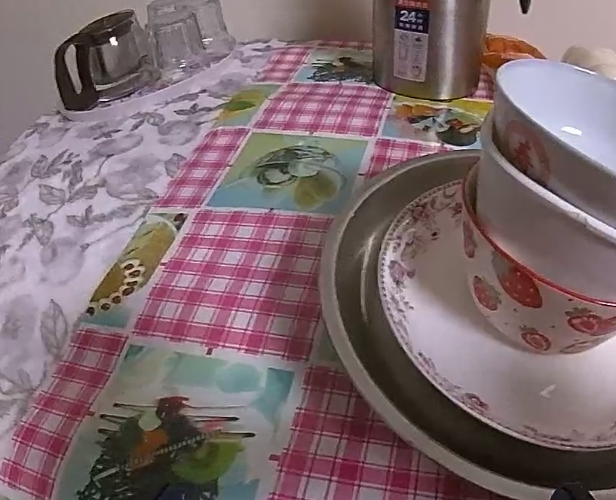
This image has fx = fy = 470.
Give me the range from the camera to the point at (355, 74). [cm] 55.0
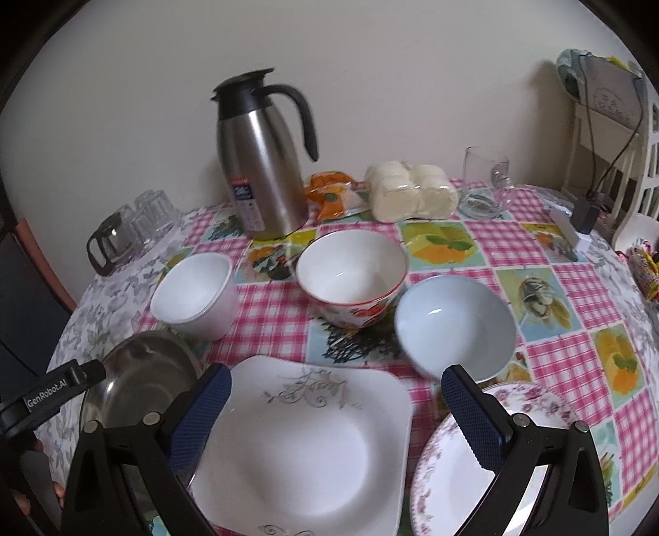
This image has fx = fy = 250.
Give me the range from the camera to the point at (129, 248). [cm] 44.9
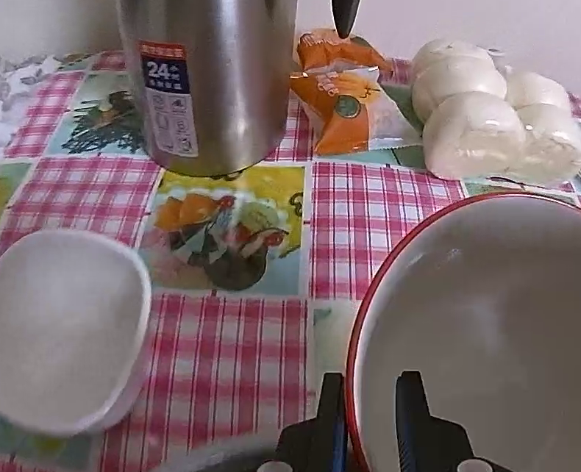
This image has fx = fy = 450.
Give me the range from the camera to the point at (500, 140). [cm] 31.0
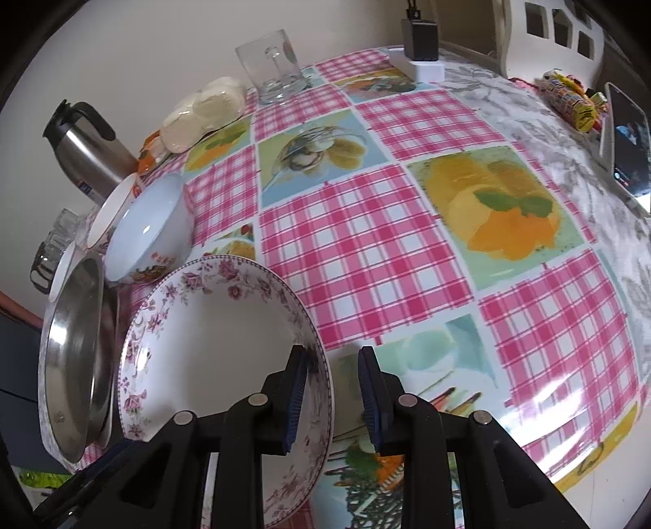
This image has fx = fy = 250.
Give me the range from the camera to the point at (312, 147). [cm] 21.8
